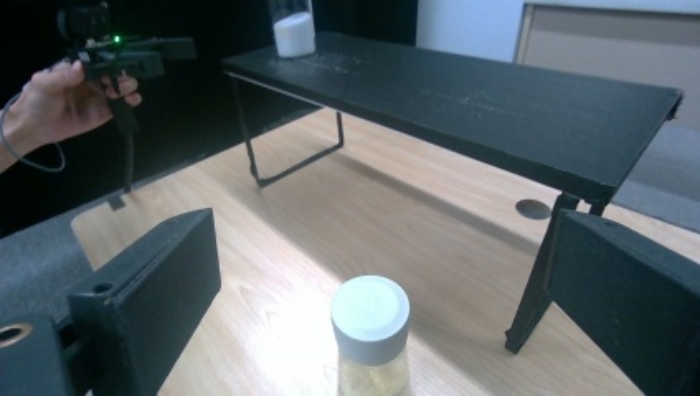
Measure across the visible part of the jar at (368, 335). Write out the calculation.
Physical span ≈ 6.0 cm
Edges: (335, 335), (406, 335)
Span in pixels = 406 − 335 = 71 px
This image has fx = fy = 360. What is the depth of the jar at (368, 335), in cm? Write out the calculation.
Depth = focal length × physical span / span in pixels = 360 × 6.0 / 71 = 30.4 cm
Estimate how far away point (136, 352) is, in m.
0.07
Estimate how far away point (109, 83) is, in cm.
52.8
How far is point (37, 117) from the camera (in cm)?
51.5
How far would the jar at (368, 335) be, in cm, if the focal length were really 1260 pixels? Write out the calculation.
Depth = focal length × physical span / span in pixels = 1260 × 6.0 / 71 = 106.5 cm
